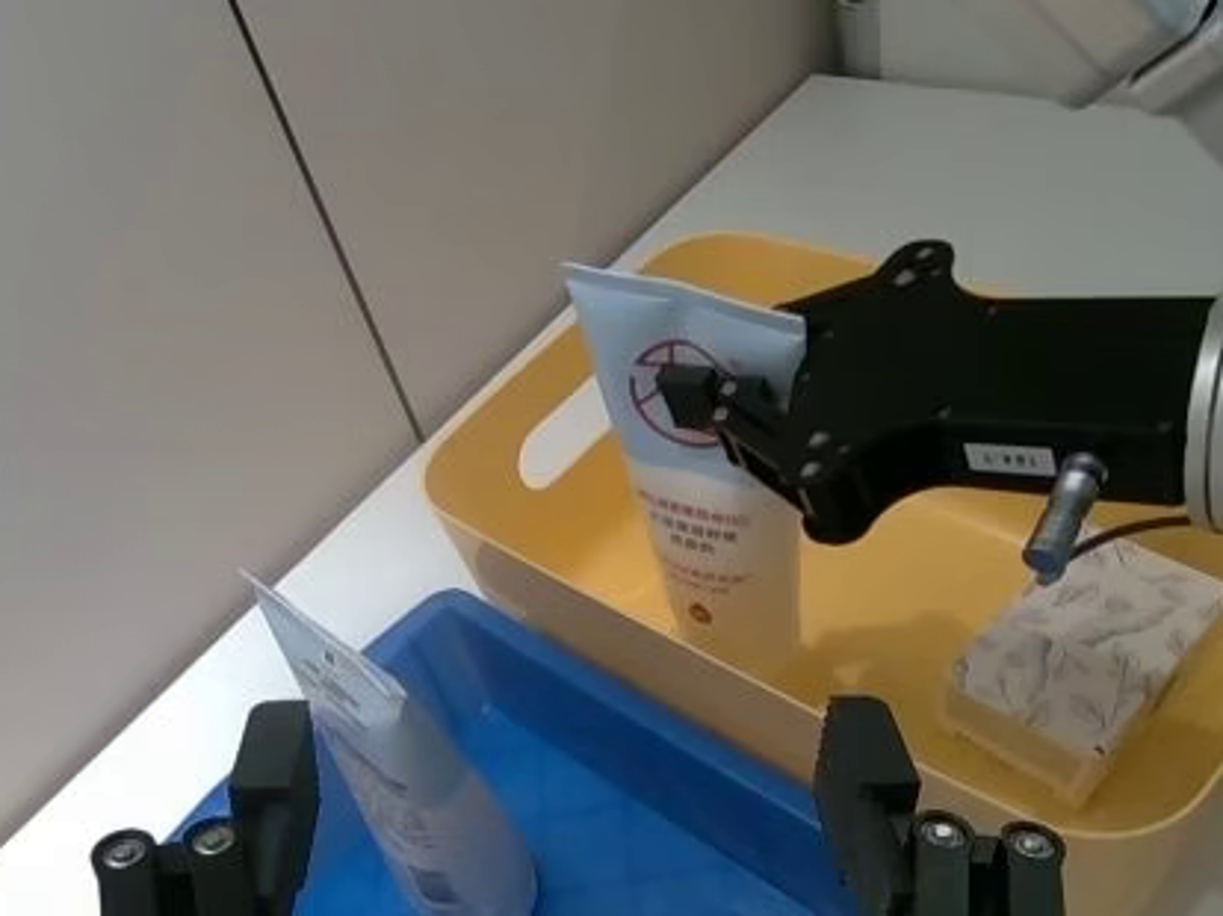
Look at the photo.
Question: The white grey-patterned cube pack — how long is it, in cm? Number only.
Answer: 9.9

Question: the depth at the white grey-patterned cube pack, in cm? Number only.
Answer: 42.2

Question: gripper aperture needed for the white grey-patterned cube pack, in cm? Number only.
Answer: 6.2

